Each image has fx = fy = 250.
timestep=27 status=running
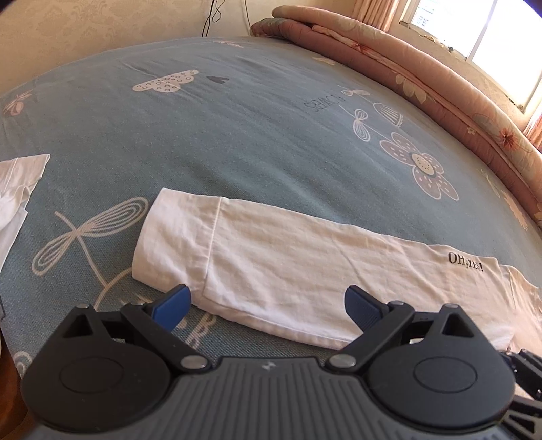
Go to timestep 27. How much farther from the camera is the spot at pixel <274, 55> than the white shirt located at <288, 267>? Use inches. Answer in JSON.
{"result_in": 15.4}
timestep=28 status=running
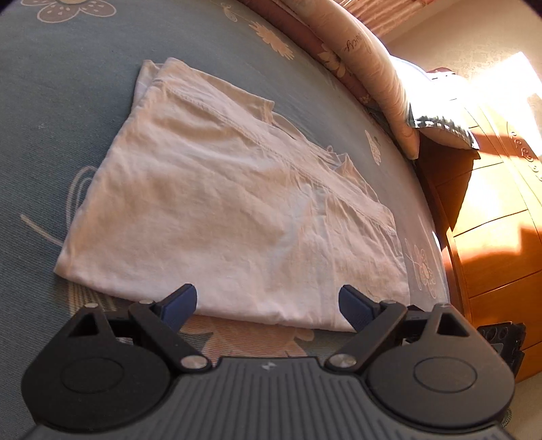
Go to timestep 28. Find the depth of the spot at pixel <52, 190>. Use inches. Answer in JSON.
{"result_in": 4.6}
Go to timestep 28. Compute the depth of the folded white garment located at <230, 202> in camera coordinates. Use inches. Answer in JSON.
{"result_in": 8.3}
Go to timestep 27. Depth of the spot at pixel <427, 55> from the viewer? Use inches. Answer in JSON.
{"result_in": 23.2}
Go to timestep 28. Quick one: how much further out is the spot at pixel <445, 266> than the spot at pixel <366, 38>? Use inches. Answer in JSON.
{"result_in": 7.2}
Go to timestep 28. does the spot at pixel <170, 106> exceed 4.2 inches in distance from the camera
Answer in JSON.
{"result": true}
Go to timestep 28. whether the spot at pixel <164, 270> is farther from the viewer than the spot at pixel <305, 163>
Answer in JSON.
{"result": false}
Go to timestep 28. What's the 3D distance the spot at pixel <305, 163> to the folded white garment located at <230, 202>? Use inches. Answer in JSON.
{"result_in": 6.1}
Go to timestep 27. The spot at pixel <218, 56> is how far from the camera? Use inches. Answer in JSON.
{"result_in": 18.9}
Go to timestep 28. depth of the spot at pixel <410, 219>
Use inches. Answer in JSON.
{"result_in": 24.9}
